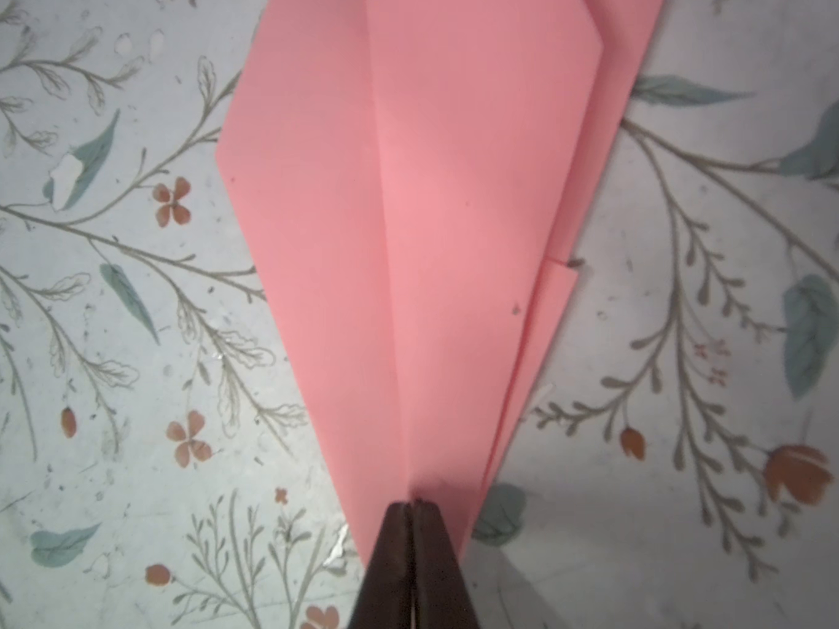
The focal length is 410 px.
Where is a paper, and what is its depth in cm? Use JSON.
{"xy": [437, 80], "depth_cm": 9.9}
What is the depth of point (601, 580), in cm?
8.9
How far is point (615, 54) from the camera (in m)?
0.093
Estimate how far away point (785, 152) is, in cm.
8.6
